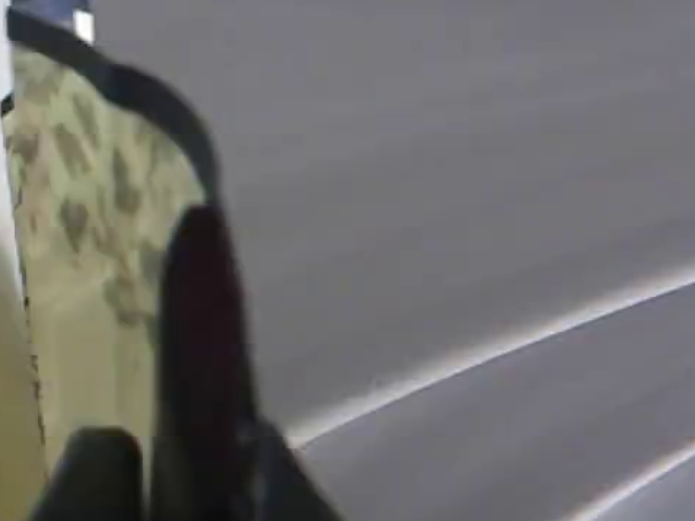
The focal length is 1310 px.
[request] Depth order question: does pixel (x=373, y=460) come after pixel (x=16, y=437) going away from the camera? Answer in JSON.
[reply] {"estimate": true}
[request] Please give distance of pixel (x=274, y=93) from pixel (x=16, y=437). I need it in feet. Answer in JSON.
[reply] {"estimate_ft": 2.8}
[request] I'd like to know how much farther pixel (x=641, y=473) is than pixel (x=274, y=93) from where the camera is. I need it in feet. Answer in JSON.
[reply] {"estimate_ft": 0.7}
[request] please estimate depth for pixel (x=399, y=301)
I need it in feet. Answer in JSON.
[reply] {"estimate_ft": 4.5}
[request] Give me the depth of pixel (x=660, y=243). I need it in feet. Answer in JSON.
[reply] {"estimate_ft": 4.3}
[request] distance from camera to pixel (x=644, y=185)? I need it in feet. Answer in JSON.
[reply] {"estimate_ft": 4.2}
